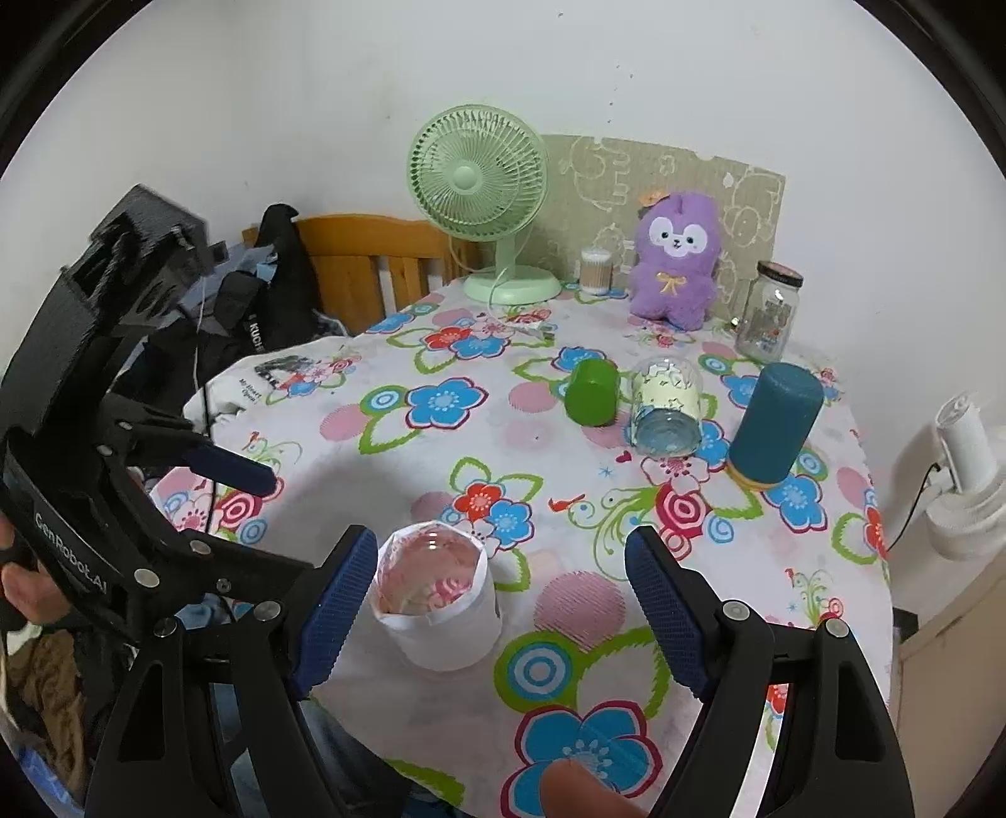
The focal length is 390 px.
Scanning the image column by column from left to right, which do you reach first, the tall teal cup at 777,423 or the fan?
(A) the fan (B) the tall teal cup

(A)

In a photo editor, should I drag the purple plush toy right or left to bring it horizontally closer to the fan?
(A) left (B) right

(A)

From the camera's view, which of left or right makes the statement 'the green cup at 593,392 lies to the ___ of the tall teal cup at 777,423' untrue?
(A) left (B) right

(B)

